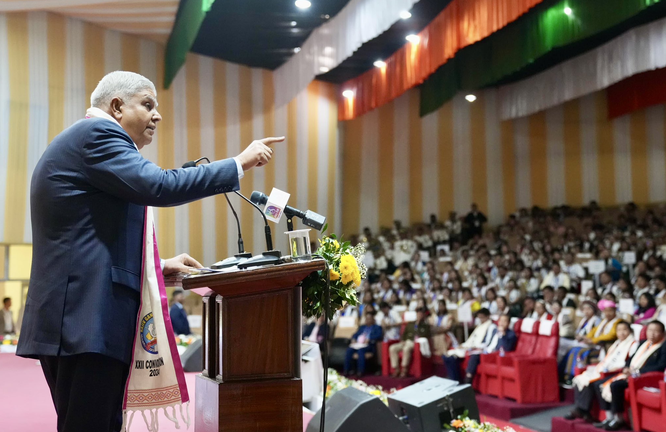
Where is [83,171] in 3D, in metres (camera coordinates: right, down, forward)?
(-0.55, -0.10, 1.45)

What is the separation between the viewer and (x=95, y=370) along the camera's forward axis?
4.63 feet

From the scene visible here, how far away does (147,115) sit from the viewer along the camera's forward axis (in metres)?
1.60

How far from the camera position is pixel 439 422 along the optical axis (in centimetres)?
386

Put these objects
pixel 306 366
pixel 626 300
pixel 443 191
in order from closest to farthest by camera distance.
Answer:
pixel 306 366 < pixel 626 300 < pixel 443 191

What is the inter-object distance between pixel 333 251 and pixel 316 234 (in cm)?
1145

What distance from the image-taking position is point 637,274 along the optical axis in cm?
812

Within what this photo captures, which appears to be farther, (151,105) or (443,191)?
(443,191)

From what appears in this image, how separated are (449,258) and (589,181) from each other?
156 inches

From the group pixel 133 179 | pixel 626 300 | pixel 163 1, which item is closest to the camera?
pixel 133 179

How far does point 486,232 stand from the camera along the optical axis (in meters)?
13.7

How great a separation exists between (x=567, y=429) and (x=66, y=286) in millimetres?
5181

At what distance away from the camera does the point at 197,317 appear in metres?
9.22

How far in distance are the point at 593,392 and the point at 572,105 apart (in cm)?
966

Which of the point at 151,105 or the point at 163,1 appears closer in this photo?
the point at 151,105

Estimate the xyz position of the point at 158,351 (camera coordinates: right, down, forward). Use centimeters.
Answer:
(-43, 33, 161)

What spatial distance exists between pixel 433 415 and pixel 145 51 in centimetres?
843

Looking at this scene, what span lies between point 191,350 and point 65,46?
641 cm

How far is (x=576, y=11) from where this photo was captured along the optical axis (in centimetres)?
742

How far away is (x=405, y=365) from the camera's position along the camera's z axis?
822cm

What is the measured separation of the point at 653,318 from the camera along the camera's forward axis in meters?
6.31

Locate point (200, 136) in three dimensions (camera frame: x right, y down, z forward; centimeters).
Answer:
(-232, -139, 1144)

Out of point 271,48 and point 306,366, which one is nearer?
point 306,366
